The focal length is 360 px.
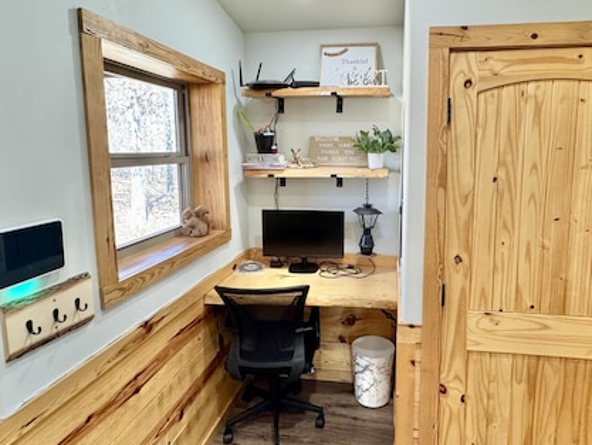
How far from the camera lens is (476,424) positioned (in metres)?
1.55

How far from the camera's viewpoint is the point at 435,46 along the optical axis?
1.27m

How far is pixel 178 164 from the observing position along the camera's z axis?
7.45 ft

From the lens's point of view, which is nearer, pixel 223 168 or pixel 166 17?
pixel 166 17

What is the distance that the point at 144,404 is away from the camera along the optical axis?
172 cm

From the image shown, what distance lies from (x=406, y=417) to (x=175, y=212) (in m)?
1.67

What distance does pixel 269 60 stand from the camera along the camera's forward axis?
8.23ft

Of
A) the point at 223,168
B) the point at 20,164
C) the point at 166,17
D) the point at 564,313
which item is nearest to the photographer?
the point at 20,164

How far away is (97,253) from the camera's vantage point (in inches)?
55.6

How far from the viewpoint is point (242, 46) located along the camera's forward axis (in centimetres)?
249

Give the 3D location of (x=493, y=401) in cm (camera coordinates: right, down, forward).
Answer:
(84, 75, 151)

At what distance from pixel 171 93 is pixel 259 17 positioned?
743 millimetres

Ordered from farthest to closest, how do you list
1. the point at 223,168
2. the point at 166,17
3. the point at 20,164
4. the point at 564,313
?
the point at 223,168
the point at 166,17
the point at 564,313
the point at 20,164

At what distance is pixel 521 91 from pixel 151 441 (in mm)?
2115

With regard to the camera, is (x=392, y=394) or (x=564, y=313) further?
(x=392, y=394)

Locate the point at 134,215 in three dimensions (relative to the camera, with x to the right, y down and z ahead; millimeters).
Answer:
(-805, -54, 1998)

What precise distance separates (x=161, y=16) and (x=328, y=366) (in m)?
2.41

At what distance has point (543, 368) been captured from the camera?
1.43 meters

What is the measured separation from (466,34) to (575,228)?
86 cm

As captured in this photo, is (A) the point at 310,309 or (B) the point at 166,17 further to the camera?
(A) the point at 310,309

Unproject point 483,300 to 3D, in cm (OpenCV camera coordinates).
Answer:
(78, 31, 143)

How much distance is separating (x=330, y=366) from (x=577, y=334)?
1732 mm

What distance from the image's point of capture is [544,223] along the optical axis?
1312 millimetres
